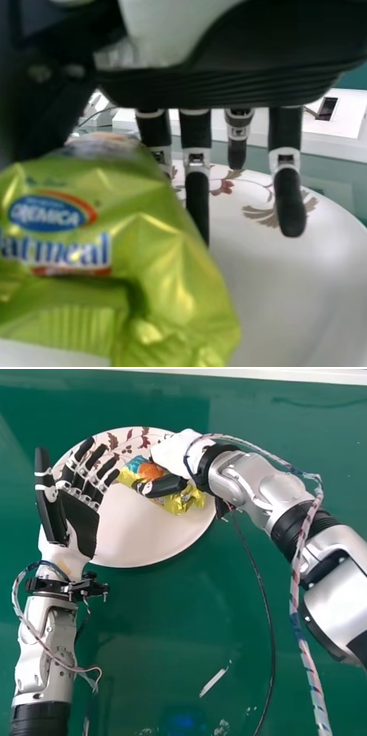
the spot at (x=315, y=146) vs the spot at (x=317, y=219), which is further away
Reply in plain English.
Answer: It would be the spot at (x=315, y=146).
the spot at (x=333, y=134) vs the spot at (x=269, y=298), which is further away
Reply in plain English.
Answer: It would be the spot at (x=333, y=134).
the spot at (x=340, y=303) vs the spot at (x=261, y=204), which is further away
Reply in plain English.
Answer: It would be the spot at (x=261, y=204).
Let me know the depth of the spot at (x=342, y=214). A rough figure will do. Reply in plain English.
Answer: Its depth is about 16 cm.
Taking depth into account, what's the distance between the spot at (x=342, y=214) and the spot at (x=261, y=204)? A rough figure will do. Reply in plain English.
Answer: 6 cm or so.
